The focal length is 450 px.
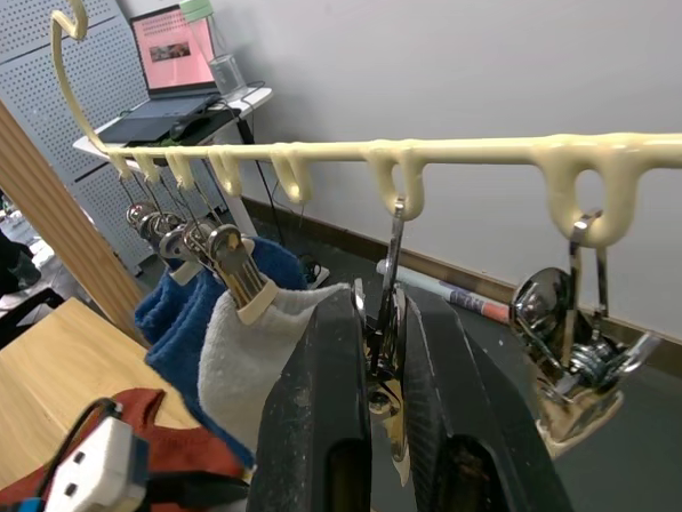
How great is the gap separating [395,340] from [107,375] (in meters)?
0.454

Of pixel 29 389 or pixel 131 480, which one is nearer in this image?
pixel 131 480

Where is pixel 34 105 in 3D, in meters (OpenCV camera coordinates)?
(-0.901, -0.442, 1.285)

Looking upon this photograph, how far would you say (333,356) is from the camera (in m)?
0.072

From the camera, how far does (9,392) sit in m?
0.468

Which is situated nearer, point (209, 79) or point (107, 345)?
point (107, 345)

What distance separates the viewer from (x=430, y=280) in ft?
4.152

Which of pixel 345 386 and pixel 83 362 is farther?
pixel 83 362

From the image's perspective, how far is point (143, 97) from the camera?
1.492 m

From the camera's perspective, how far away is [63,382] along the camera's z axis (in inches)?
18.32

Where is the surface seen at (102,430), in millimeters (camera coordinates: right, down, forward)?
(-121, 88, 223)

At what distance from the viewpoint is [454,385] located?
66 mm

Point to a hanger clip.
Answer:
(390, 313)

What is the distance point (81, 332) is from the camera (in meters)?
0.521

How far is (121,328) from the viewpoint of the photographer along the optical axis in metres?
0.527

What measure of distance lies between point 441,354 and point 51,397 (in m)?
0.509

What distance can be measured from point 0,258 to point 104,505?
1180 millimetres

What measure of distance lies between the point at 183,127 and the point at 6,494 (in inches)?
31.88
